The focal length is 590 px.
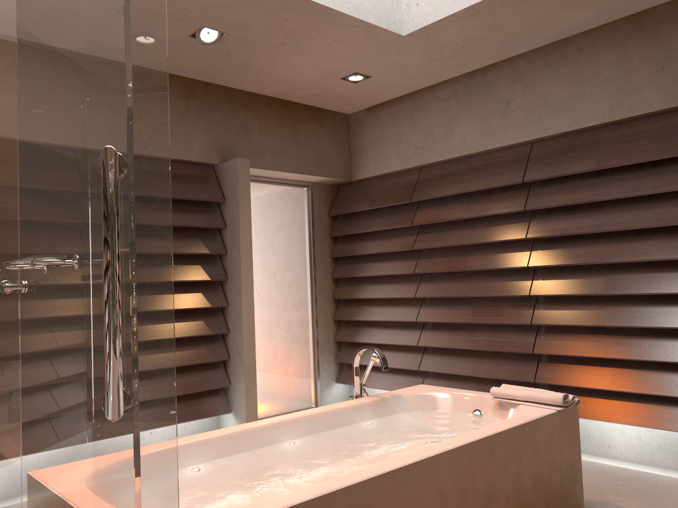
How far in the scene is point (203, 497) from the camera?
1.86 meters

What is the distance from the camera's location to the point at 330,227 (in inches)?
212

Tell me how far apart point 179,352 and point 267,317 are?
1027 mm

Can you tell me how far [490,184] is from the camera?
4107 mm

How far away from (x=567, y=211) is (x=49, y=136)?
3448 mm

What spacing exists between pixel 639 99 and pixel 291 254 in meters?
2.88

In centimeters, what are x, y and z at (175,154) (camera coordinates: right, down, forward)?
(-114, -70, 410)

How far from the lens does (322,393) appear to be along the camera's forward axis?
5182 mm

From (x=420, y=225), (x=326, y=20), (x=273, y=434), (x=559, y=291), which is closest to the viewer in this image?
(x=273, y=434)

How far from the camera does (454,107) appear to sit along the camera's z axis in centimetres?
443

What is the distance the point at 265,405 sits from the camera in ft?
15.8

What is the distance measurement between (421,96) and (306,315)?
82.1 inches

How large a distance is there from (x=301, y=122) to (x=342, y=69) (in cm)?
106

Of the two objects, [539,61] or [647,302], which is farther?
[539,61]

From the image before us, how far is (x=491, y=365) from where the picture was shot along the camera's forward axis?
413 cm

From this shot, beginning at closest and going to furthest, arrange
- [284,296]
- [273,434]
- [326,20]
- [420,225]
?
[273,434]
[326,20]
[420,225]
[284,296]

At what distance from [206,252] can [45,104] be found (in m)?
3.26

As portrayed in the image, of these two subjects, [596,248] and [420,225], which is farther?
[420,225]

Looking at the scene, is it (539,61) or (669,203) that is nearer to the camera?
(669,203)

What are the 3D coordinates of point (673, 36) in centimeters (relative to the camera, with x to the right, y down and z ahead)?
(188, -123, 331)

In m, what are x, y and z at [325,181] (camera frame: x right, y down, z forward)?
(-0.12, -0.65, 5.23)

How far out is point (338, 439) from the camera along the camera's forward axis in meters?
2.50

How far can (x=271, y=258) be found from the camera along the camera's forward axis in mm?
4940
